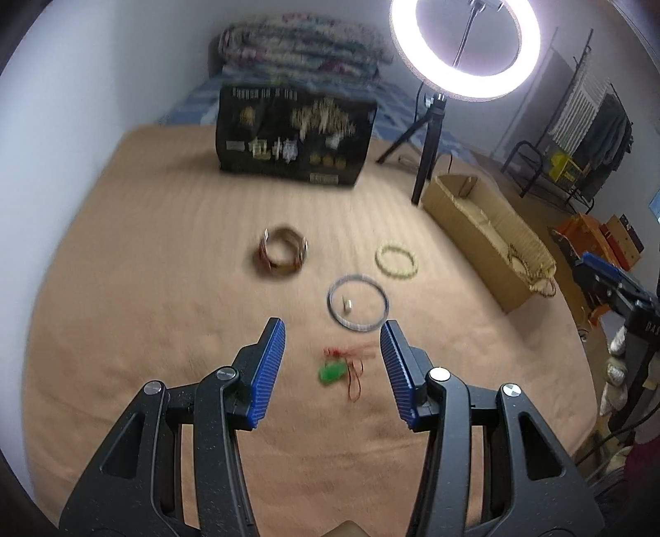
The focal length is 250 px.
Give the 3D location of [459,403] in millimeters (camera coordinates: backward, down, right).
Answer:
(-58, 41, 37)

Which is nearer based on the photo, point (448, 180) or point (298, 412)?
point (298, 412)

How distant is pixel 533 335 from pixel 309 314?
36.9cm

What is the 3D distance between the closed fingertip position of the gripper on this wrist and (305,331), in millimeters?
129

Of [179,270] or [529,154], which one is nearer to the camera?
[179,270]

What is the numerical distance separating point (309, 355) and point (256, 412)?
174 mm

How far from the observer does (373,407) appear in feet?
0.711

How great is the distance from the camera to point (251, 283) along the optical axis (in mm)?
269

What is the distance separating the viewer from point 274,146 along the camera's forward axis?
1.155 ft

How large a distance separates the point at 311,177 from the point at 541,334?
1.590ft

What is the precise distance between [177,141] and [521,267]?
723 millimetres

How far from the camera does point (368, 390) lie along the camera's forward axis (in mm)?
226

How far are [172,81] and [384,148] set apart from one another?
659 millimetres

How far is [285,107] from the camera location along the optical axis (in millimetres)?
314

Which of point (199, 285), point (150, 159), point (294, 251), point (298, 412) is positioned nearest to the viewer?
point (298, 412)

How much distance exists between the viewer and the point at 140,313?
0.695ft

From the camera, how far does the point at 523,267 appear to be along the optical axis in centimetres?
39.4

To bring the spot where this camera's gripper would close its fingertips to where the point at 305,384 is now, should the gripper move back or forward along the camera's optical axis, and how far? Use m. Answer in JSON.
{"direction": "forward", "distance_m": 0.088}

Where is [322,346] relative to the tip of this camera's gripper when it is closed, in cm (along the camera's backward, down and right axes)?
(-11.5, 5.1, -0.8)

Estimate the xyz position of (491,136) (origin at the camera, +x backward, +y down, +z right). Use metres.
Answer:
(-1.683, -1.067, 1.383)

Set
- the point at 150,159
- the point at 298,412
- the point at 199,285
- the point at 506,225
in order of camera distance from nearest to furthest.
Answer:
the point at 298,412 → the point at 199,285 → the point at 150,159 → the point at 506,225

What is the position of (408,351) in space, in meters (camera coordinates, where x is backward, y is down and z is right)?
(-0.086, 0.033, 0.029)

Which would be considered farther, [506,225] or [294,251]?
[506,225]

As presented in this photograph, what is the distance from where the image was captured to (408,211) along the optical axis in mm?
416

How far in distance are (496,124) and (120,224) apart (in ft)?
7.884

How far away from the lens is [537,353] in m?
0.290

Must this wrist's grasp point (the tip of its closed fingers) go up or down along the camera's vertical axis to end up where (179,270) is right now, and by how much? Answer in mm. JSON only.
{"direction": "up", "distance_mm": 24}
